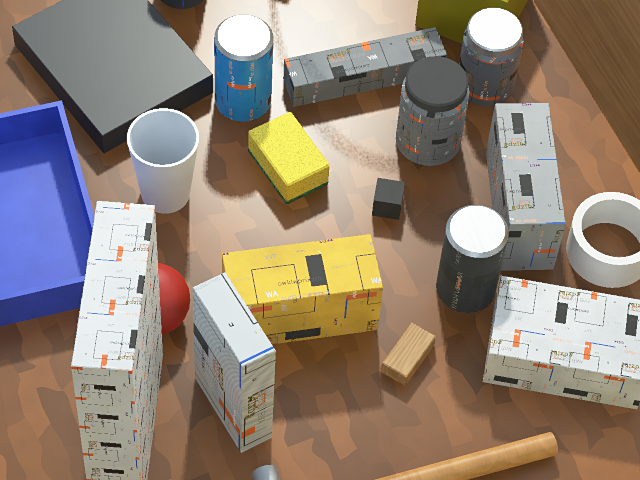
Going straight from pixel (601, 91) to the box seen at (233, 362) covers 0.95 meters.
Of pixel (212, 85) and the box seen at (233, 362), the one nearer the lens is the box seen at (233, 362).
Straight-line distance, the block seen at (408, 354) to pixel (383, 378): 0.04 meters.
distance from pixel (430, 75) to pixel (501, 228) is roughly 0.21 meters
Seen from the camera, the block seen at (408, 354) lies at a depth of 2.09 meters.
